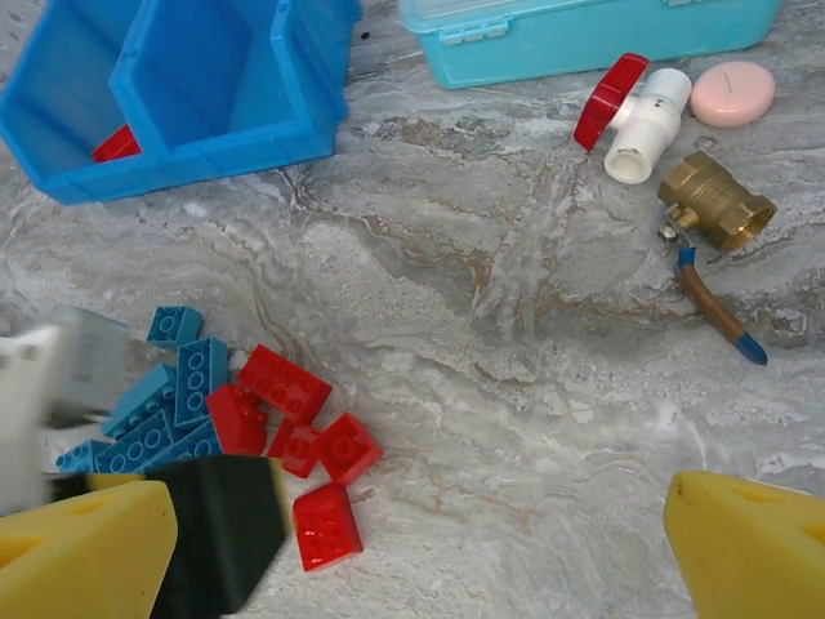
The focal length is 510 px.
Prompt: Sliding the camera sideways to centre the pink disc, which way should it move, right or left?
Response: right

Prompt: If the red lego located at (328, 535) were nudged slightly to the left in the image, would the gap between it and the pink disc in the photo shrink?
Response: no

Prompt: A lid slides in horizontally and hides the brass fitting only after hiding the red lego located at (328, 535). From which side of the image does it enter: right or left?
Response: left

Prompt: After mirroring the image left-to-right, which would appear higher, the pink disc or the red lego located at (328, 535)?
Response: the pink disc

Prompt: To get the PVC ball valve out of the picture by the shortest sideways route, do I slide it right or left?
Response: right

